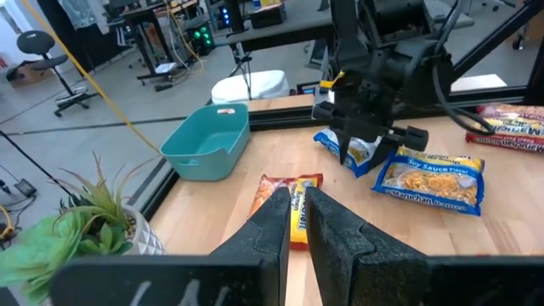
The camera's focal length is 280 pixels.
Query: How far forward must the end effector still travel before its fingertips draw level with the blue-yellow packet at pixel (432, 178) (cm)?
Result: 26.3
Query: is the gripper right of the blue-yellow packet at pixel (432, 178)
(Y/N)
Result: N.
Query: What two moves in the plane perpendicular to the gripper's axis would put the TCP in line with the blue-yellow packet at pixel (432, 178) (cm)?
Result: 21.6 to the right, 10.9 down
